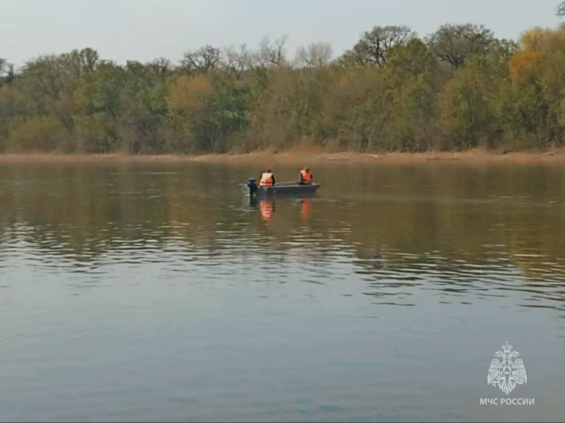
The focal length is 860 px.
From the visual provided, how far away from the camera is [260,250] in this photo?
26.7m

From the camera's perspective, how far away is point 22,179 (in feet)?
227

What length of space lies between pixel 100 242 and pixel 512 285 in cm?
1439

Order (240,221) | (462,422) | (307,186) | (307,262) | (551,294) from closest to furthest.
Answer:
1. (462,422)
2. (551,294)
3. (307,262)
4. (240,221)
5. (307,186)

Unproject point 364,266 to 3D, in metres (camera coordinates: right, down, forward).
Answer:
(2.23, 1.50, 23.22)

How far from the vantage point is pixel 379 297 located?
19141 mm

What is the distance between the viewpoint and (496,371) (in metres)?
13.9

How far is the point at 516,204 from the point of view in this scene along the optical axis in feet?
130

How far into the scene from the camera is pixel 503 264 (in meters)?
23.3

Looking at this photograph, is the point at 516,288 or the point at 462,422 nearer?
the point at 462,422

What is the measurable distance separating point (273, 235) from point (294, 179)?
3135cm

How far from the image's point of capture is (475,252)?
83.4 feet

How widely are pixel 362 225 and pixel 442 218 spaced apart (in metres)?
3.89

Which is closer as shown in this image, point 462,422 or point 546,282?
point 462,422

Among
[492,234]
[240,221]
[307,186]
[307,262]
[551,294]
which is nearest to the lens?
[551,294]

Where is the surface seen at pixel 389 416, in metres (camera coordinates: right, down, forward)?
(1.50, 2.86, 11.95)

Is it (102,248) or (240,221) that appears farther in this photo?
(240,221)

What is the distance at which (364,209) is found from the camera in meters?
39.0

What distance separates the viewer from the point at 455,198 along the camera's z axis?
43.6m

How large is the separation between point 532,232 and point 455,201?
1214 cm

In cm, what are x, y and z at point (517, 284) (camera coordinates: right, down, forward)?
(561, 173, 2042)

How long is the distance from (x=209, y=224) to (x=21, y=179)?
38763 mm

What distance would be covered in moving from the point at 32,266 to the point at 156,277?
421 centimetres
